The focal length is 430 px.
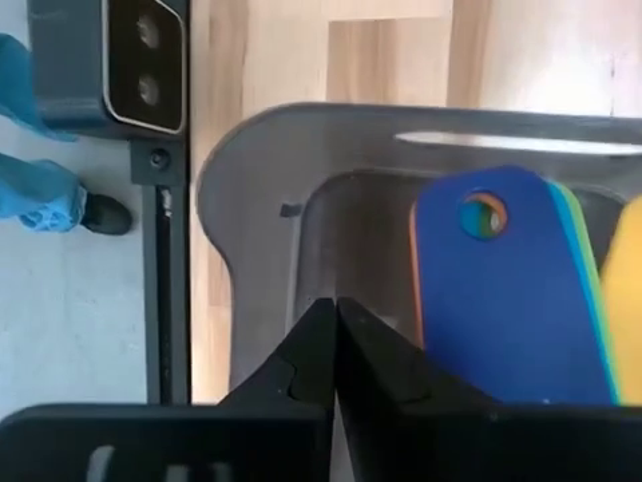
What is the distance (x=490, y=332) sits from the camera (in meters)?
0.09

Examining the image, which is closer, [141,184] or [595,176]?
[595,176]

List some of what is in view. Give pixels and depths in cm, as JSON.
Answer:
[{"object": "blue handle", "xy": [503, 283], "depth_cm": 9.5}]

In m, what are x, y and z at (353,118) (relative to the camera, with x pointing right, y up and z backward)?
(0.006, 0.025, -0.089)

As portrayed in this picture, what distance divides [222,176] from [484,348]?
0.07 m

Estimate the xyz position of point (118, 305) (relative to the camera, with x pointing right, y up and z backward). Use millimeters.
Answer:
(-524, -168, -1085)

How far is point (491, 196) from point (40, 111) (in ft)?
0.42

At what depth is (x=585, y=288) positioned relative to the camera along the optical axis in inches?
3.69

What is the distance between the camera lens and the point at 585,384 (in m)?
0.09

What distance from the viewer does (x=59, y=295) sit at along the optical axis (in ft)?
3.63

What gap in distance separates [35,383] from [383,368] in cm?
139.7

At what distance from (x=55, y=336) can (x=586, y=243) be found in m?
1.31

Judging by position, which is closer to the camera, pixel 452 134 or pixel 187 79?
pixel 452 134

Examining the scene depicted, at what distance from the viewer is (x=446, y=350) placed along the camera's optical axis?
0.09m

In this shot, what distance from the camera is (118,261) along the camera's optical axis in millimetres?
1074

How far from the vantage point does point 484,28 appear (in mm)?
153

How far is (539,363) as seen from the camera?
9.1 cm

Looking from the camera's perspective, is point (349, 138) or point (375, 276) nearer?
point (349, 138)
